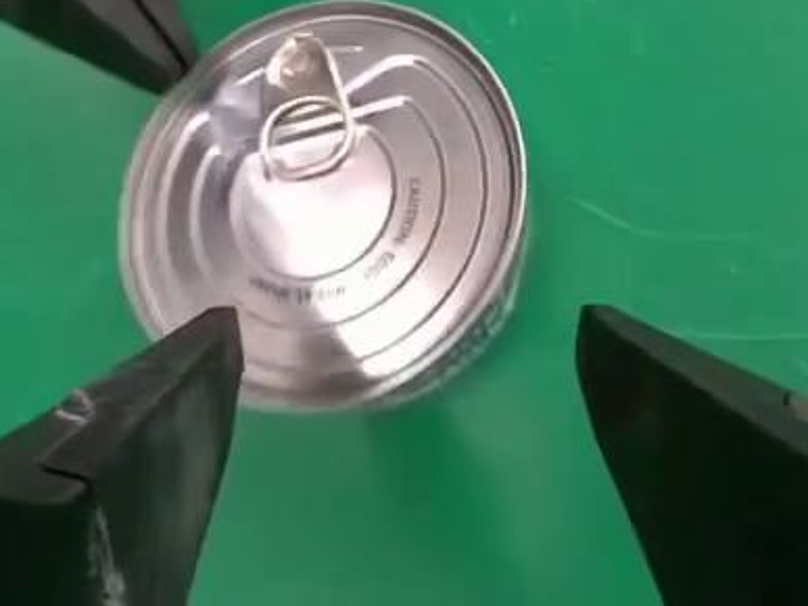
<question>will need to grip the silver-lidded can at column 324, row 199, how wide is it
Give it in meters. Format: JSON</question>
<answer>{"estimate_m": 0.083}</answer>
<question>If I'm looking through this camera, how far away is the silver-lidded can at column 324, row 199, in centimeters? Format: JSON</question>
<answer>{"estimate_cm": 13.3}</answer>
